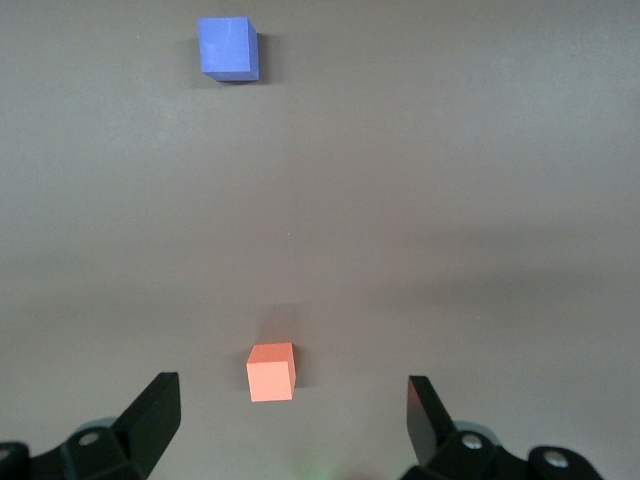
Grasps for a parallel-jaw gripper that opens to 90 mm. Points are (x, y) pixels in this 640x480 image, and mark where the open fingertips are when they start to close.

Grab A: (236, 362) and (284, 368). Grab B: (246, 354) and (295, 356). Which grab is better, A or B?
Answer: B

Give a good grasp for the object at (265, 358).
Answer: [[243, 357], [300, 372]]

